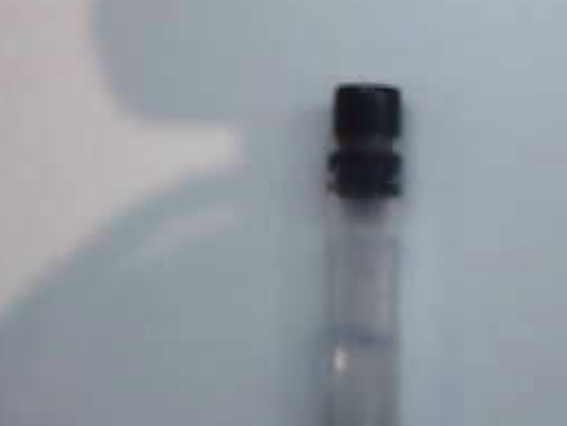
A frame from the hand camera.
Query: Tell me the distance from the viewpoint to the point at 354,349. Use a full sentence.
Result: By my estimate, the point at 354,349 is 10.4 centimeters from the camera.
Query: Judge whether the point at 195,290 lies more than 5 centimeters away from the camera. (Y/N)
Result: Y
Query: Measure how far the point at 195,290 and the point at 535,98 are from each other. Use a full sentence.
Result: The estimated distance from the point at 535,98 to the point at 195,290 is 4.1 centimeters.
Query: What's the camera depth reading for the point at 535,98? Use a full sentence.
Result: The z-distance from the camera to the point at 535,98 is 9.9 centimeters.
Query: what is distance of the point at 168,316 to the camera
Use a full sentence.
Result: Along the camera's viewing axis, the point at 168,316 is 11.1 centimeters out.
